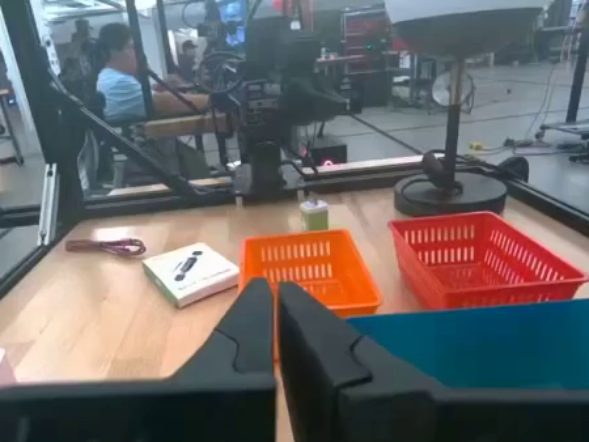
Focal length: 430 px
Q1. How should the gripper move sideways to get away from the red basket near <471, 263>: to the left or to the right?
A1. left

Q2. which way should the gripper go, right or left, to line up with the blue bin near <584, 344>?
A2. right

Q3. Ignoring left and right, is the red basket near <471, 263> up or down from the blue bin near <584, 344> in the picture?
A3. up

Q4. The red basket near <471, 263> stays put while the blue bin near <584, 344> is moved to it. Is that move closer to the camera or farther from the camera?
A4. farther

